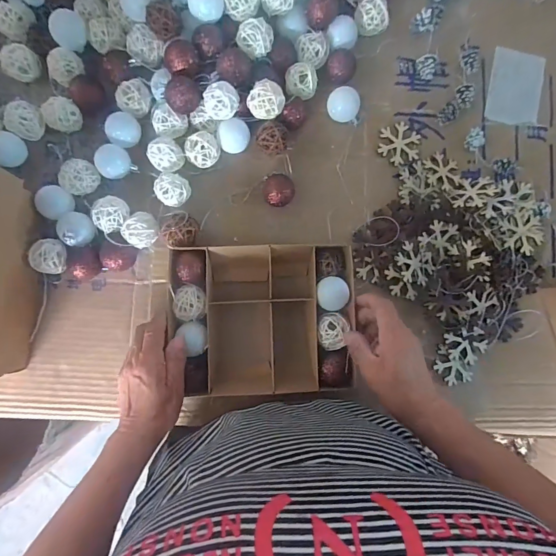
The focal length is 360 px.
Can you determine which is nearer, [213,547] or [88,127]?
[213,547]

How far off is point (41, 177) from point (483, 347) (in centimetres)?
58.5

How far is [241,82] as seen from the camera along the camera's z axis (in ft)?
1.31

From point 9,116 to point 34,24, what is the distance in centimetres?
11.6

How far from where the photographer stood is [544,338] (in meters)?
0.47

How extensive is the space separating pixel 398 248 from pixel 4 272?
16.77 inches

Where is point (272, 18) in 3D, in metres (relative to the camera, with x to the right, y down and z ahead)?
(-0.006, -0.300, 0.417)

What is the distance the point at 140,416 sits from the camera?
0.35m

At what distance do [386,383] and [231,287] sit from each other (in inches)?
7.87

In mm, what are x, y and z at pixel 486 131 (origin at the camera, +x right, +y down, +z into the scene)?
(272, -191, 471)

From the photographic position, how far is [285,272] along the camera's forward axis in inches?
16.77

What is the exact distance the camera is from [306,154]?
444mm

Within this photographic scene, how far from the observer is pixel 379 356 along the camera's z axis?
0.35 meters

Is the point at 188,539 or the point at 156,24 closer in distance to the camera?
the point at 188,539

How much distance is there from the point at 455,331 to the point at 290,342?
0.20 metres

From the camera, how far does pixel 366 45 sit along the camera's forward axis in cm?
44.6

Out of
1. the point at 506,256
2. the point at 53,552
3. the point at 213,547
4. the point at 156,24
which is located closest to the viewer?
the point at 213,547

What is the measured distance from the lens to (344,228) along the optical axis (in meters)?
0.45

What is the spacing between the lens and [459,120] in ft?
1.50

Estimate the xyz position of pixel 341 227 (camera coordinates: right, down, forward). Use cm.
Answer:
(7.8, -6.2, 44.7)

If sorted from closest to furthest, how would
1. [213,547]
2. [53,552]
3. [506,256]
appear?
[213,547] → [53,552] → [506,256]

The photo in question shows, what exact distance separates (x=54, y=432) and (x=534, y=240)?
2.410ft

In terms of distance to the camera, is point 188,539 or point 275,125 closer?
point 188,539
